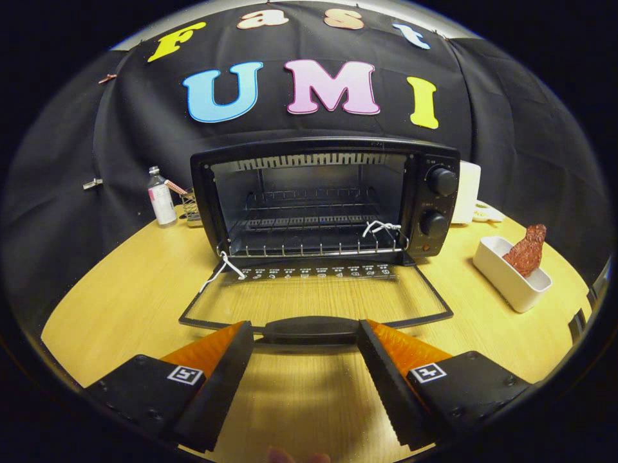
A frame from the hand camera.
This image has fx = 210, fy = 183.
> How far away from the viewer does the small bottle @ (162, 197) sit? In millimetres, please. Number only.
472
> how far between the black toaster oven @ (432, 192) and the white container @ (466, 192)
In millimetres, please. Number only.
232
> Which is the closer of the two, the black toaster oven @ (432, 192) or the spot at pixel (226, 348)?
spot at pixel (226, 348)
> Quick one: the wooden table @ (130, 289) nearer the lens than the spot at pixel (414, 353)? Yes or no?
no
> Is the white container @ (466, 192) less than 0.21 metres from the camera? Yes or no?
no
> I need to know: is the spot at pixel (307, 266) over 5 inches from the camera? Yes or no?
yes
